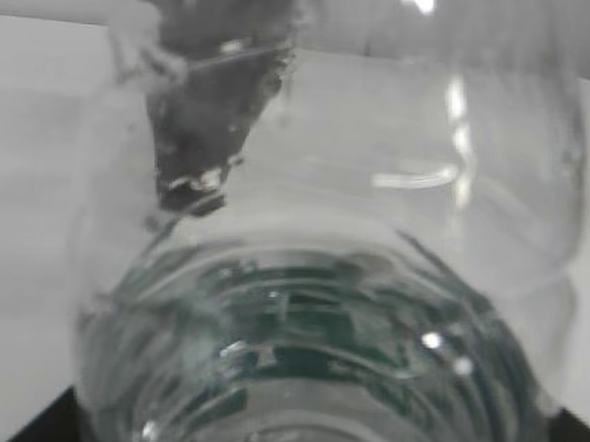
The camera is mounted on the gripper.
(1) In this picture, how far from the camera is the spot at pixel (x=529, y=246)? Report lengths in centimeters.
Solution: about 29.7 cm
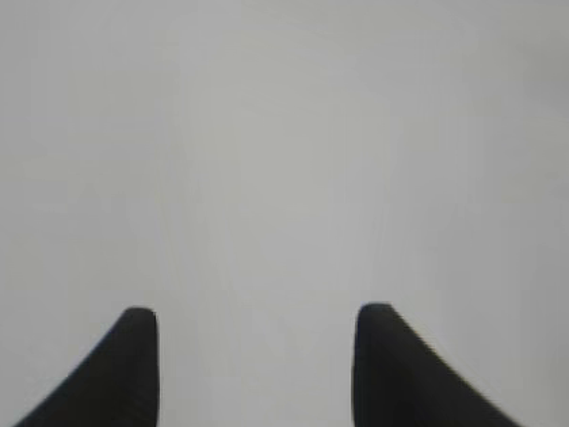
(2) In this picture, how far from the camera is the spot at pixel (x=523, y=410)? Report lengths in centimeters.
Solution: about 37.6 cm
